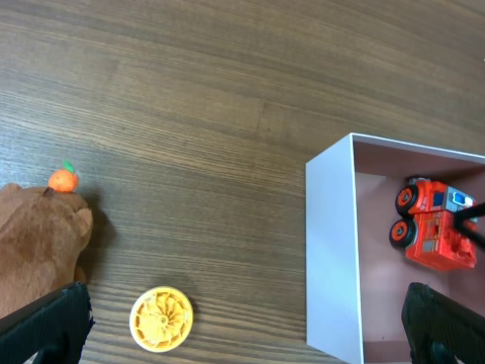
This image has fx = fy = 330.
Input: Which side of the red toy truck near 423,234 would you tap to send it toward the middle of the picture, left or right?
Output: right
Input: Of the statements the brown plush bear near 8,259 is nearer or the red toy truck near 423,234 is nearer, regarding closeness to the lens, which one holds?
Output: the brown plush bear is nearer
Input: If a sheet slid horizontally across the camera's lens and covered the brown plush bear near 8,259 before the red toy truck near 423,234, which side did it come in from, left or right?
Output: left
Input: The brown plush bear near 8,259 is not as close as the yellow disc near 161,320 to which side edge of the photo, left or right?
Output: right
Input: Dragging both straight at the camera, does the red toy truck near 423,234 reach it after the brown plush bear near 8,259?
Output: yes
